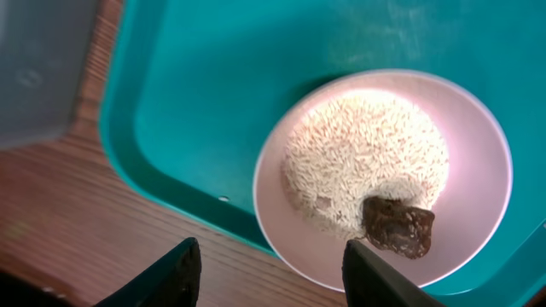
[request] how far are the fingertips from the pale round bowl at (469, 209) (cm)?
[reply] Around 13.1 cm to the pale round bowl at (469, 209).
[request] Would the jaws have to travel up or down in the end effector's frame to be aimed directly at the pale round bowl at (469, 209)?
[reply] To aim directly at the pale round bowl at (469, 209), the end effector must shift, in its own frame, down.
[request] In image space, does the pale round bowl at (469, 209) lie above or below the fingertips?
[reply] The pale round bowl at (469, 209) appears above the fingertips in the frame.
